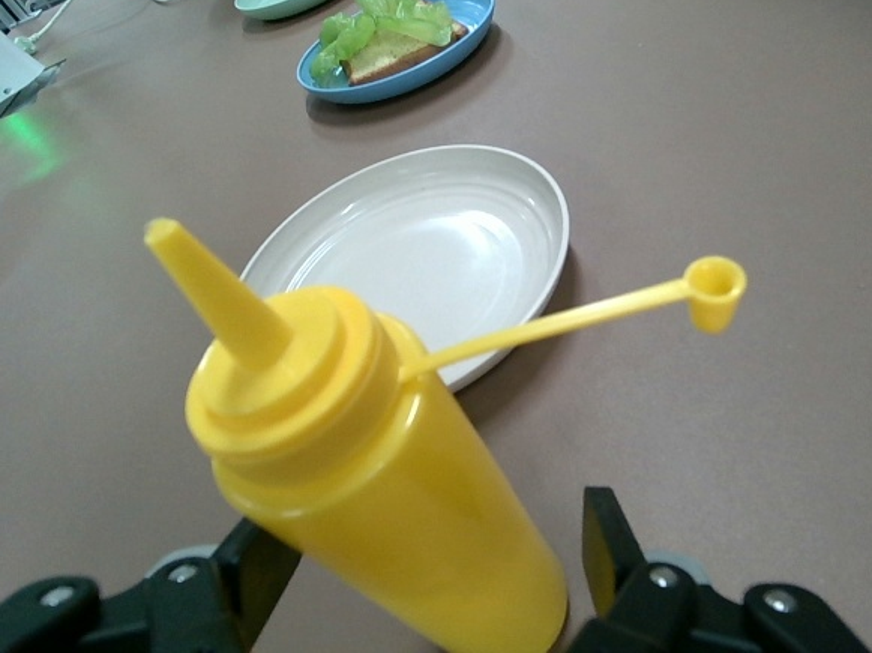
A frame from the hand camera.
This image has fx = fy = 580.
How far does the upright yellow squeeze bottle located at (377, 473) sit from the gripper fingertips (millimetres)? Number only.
71
